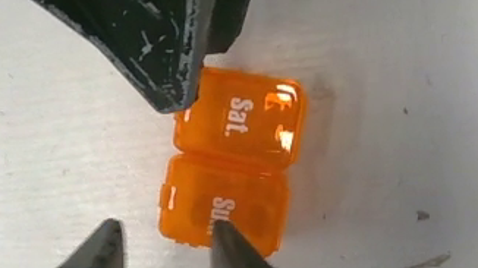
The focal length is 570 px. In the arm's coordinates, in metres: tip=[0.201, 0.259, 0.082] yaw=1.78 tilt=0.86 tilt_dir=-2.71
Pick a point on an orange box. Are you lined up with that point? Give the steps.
Orange box: at (203, 191)
Going straight down, the gripper lands at: (197, 214)
Offset right in the picture ≈ 0.002 m
Offset up in the picture ≈ 0.008 m
Picture right, in the arm's axes = (cos(yaw), sin(yaw)) = (cos(1.78), sin(1.78)) = (-0.208, 0.978)
Picture up, in the arm's axes = (-sin(yaw), cos(yaw)) = (-0.978, -0.208)
Move = offset right × picture right + offset up × picture up = 0.002 × (-0.208, 0.978) + 0.008 × (-0.978, -0.208) = (-0.008, 0.000) m
Target = tip + move = (0.201, 0.259) + (-0.008, 0.000) = (0.193, 0.259) m
Distance to move = √((-0.008)² + 0.000²) = 0.008 m
Lined up (within 0.02 m)? 0.008 < 0.02, so yes
